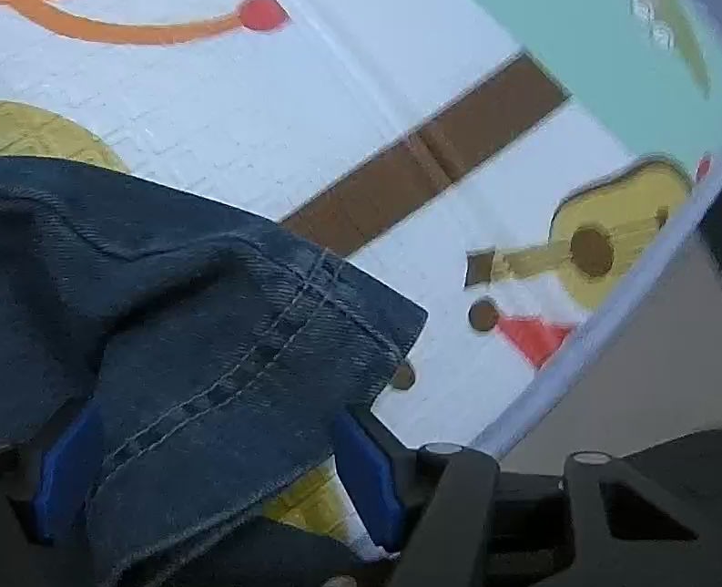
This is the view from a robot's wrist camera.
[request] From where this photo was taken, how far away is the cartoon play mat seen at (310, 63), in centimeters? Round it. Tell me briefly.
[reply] It's roughly 28 cm from the lens.
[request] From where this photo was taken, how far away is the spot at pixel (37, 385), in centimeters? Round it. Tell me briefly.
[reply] It's roughly 18 cm from the lens.
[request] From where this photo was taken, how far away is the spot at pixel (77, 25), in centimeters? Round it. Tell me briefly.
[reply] It's roughly 24 cm from the lens.
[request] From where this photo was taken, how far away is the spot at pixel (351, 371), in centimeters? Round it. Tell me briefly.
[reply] It's roughly 17 cm from the lens.
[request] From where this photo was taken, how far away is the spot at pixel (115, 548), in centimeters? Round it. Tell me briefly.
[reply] It's roughly 14 cm from the lens.
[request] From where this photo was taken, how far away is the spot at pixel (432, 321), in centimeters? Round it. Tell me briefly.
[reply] It's roughly 27 cm from the lens.
